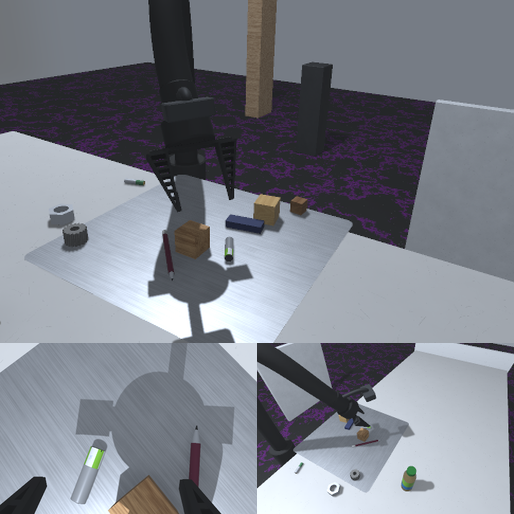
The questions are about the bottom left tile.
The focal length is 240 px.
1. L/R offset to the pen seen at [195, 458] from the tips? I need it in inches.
Around 2.6 inches right.
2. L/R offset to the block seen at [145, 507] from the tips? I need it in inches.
Around 0.8 inches right.
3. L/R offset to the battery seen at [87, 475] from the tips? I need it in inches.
Around 1.1 inches left.
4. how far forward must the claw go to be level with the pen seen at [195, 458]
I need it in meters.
The pen seen at [195, 458] is 0.071 meters ahead.
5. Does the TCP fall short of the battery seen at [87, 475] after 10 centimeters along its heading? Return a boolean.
False
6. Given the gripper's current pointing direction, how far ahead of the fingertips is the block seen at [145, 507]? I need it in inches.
Around 1.1 inches forward.
